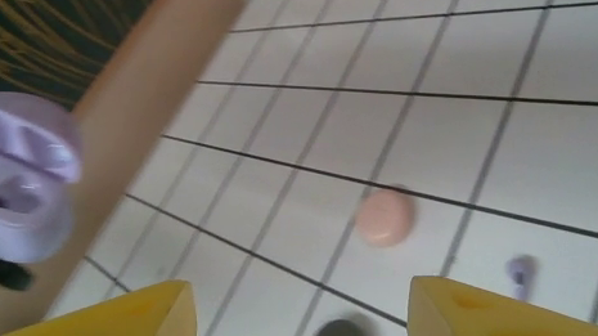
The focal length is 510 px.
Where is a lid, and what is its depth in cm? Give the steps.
Location: (23, 125)
Edge pixels: (8, 153), (33, 95)
Span in the image = sqrt((33 - 8)^2 + (153 - 95)^2) = 63 px
Actual span: about 2.1 cm
Distance = focal length * actual span / span in the image = 510 * 2.1 / 63 = 17.0 cm
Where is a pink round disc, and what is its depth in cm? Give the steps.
Location: (386, 211)
Edge pixels: (355, 218), (413, 218)
Span in the image = 413 - 355 = 58 px
Actual span: about 4.8 cm
Distance = focal length * actual span / span in the image = 510 * 4.8 / 58 = 42.2 cm
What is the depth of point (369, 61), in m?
0.564
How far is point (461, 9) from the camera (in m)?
0.520
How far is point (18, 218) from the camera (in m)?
0.147
